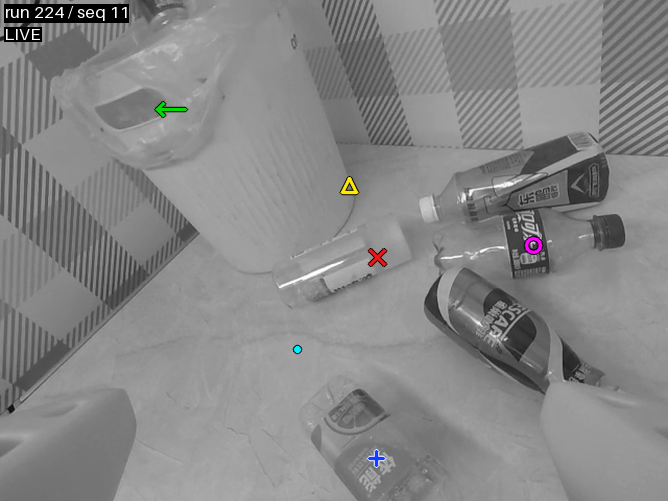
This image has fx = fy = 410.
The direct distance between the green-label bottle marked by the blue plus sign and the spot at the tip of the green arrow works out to 355 millimetres.
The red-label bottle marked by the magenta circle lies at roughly 353 millimetres from the camera.
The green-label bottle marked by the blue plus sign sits 273 millimetres from the camera.
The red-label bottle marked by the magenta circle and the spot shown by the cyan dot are 255 millimetres apart.
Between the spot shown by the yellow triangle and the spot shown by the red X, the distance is 174 millimetres.
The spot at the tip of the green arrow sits 387 millimetres from the camera.
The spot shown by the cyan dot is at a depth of 444 millimetres.
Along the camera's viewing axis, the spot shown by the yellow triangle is 583 millimetres out.
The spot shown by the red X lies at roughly 443 millimetres from the camera.
